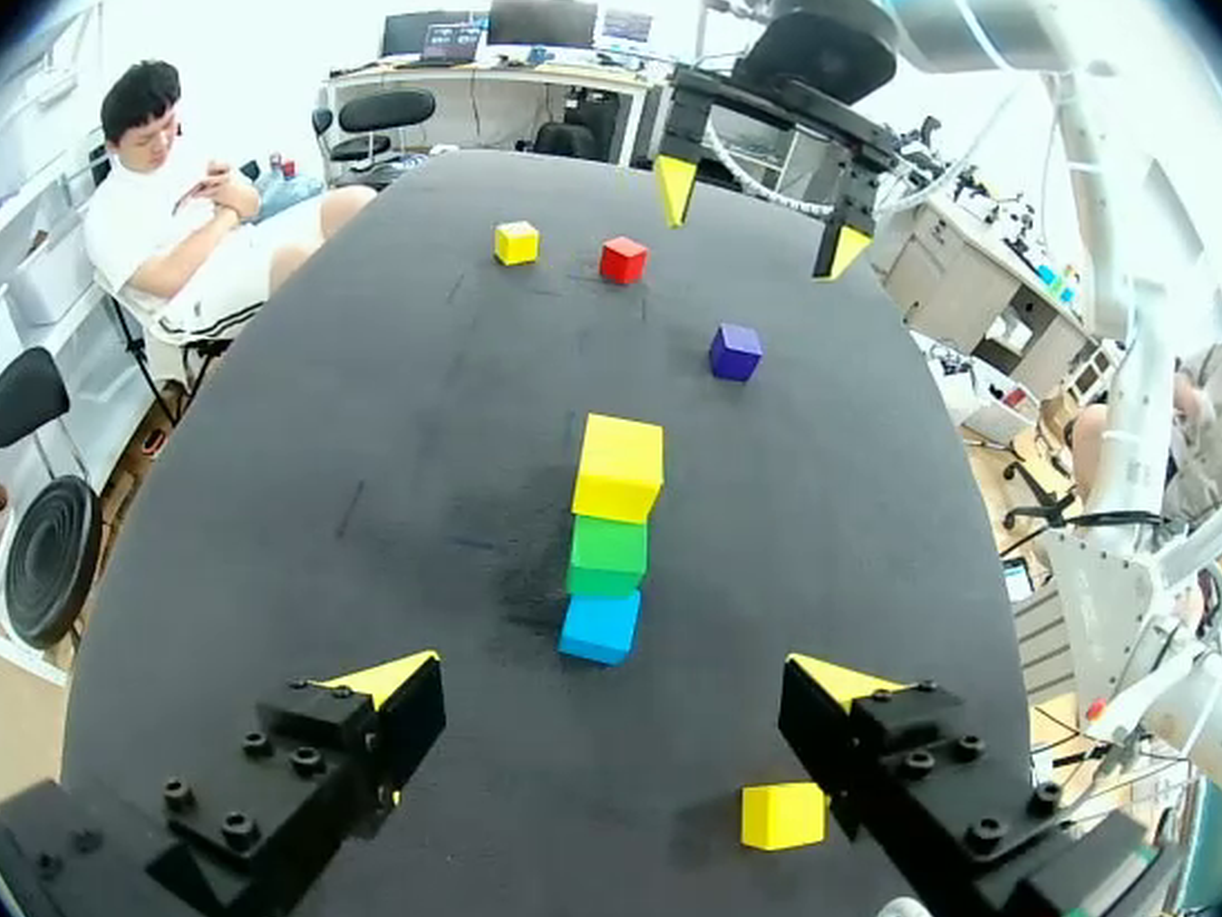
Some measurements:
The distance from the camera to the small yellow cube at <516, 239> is 37.0 cm.
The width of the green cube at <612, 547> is 3.0 cm.
